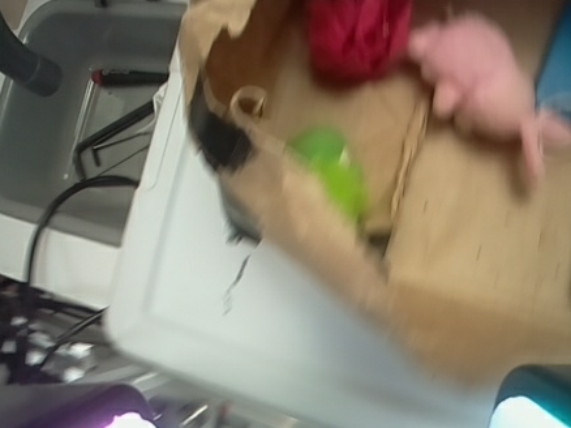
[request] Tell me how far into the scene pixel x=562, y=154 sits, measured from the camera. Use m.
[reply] It's about 0.230 m away.
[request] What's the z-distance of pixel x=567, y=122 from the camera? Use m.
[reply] 0.225 m or so.
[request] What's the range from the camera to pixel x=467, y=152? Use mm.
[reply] It's 245 mm away.
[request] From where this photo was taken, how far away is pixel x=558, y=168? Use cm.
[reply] About 22.9 cm.
